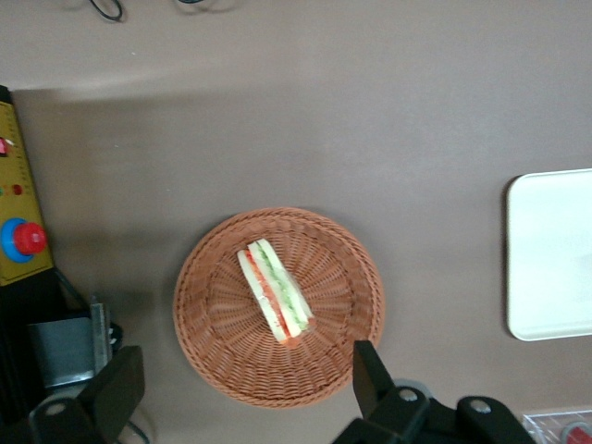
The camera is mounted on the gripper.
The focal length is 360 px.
In the real scene, the round reddish-brown woven basket at 221,369 and the sandwich at 274,290 are separated by 0.168 m, point to point.
Of the round reddish-brown woven basket at 221,369 and the sandwich at 274,290, the camera is farther from the round reddish-brown woven basket.
The beige tray at 549,255 lies at a distance from point 225,59 of about 0.570 m.
Point 215,403 sits 0.571 m from the camera.
The beige tray at 549,255 appears at a camera distance of 0.555 m.
Point 445,73 is at a depth of 0.513 m.
